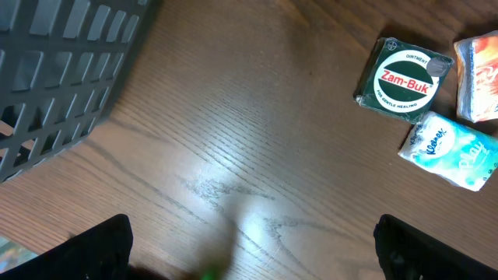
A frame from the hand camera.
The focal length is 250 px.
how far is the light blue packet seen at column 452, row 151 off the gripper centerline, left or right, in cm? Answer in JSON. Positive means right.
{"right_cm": 18.8}
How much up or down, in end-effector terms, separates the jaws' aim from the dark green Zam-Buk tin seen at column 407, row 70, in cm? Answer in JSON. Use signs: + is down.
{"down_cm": -3.0}
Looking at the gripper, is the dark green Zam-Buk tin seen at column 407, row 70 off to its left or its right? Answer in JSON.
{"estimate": "right"}
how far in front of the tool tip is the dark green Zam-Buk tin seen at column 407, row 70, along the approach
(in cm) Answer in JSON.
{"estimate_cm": 16.0}
